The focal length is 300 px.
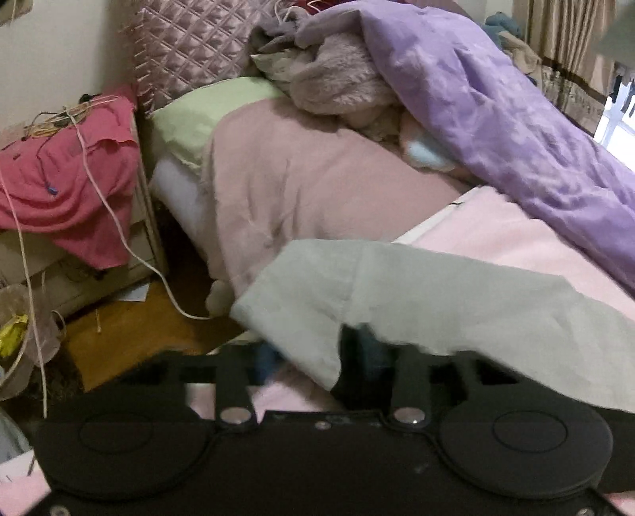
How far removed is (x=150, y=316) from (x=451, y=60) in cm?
91.6

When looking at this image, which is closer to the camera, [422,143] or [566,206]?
[566,206]

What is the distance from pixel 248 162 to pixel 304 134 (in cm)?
9.6

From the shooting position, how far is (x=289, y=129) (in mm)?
434

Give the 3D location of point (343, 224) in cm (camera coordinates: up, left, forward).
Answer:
(3.5, -1.8, 30.3)

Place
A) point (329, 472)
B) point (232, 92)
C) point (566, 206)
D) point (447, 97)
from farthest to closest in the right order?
point (232, 92) → point (447, 97) → point (566, 206) → point (329, 472)

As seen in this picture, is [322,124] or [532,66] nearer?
[322,124]

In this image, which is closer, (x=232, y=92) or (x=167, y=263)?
(x=232, y=92)

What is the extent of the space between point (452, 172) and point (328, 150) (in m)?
0.18

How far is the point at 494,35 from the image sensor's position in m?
1.39

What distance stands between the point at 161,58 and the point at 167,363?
0.78 metres

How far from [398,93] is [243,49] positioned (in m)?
0.48

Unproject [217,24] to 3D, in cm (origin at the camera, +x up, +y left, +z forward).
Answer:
(57.8, 26.8, 52.4)

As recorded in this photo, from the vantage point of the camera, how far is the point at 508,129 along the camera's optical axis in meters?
0.34

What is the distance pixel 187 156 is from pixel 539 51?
7.666ft

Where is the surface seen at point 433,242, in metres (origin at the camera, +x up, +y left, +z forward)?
(0.015, -0.105, 0.276)

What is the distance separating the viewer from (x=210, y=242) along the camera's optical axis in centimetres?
47.7

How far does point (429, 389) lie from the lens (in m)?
0.07

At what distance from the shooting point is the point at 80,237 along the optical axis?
19.06 inches

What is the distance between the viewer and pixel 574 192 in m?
0.31

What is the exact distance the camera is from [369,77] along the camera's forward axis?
15.08 inches

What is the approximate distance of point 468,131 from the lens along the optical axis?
36.1 cm

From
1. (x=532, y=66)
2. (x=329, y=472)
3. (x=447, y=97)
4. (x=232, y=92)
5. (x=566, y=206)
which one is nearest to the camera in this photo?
(x=329, y=472)
